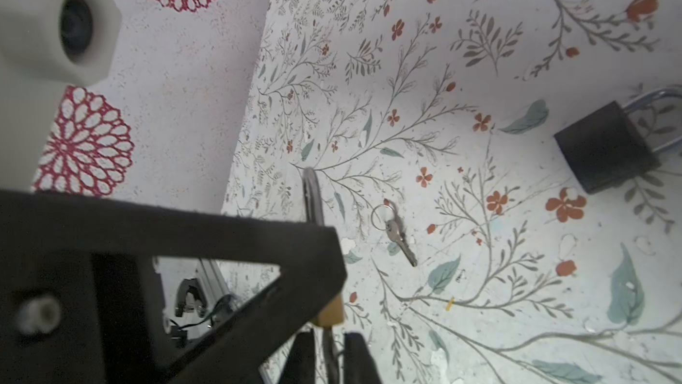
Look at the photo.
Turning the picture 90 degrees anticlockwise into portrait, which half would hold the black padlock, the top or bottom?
top
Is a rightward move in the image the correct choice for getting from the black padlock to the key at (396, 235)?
no
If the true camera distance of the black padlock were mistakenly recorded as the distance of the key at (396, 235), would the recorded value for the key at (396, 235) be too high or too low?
too low
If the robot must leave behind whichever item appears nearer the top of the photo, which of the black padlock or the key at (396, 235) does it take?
the key
